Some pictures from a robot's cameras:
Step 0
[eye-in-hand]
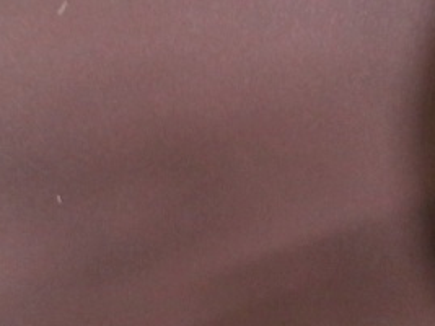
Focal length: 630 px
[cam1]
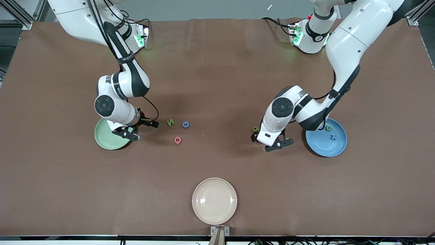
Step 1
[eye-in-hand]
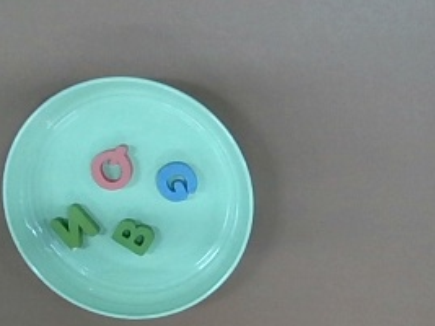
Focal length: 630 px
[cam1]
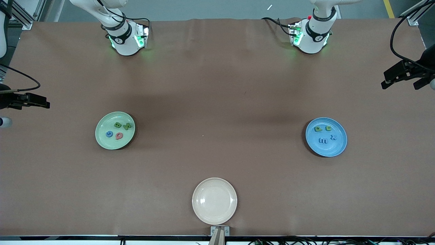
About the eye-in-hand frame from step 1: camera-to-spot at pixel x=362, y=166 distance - 0.511 meters
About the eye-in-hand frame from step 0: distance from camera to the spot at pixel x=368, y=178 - 0.177 meters
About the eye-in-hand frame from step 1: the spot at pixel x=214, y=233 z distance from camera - 0.525 meters
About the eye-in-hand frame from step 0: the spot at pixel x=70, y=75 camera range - 0.179 meters
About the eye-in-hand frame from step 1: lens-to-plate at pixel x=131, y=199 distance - 0.527 meters
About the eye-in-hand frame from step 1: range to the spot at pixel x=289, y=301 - 0.539 meters
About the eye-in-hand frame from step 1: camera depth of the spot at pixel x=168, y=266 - 0.536 meters
